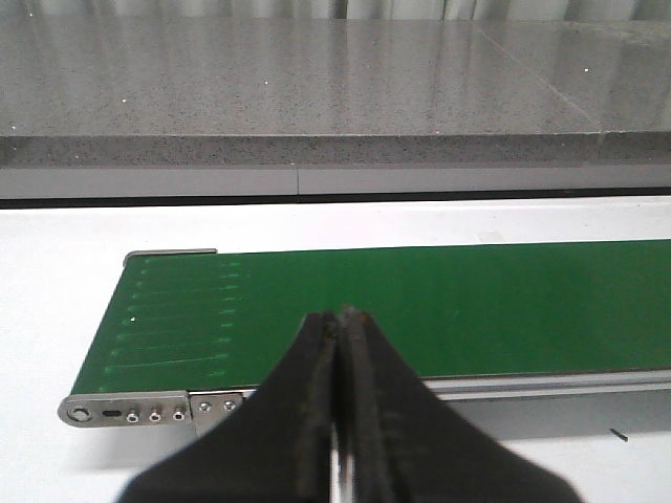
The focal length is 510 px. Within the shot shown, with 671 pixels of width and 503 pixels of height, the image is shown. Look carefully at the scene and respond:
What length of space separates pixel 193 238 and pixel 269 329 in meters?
0.250

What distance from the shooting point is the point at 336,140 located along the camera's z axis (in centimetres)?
61.8

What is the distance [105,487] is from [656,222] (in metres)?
0.651

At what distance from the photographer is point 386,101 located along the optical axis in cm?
71.3

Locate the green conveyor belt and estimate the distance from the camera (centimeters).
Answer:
[419, 304], 40.9 centimeters

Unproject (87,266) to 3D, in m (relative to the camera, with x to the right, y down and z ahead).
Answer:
(-0.263, 0.041, 0.547)

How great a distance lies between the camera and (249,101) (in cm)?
70.1

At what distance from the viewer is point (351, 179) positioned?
65.7 centimetres

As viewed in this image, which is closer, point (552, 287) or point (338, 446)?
point (338, 446)

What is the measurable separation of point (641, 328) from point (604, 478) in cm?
11.1

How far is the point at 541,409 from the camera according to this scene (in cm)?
40.9

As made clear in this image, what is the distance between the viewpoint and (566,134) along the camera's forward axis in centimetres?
62.9

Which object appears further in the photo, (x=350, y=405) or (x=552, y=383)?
(x=552, y=383)

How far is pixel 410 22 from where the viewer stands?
1138mm

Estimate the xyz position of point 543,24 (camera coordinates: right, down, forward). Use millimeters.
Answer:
(453, -445, 1134)

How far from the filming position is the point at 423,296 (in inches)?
16.43

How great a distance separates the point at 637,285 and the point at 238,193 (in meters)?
0.449

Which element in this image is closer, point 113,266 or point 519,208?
point 113,266
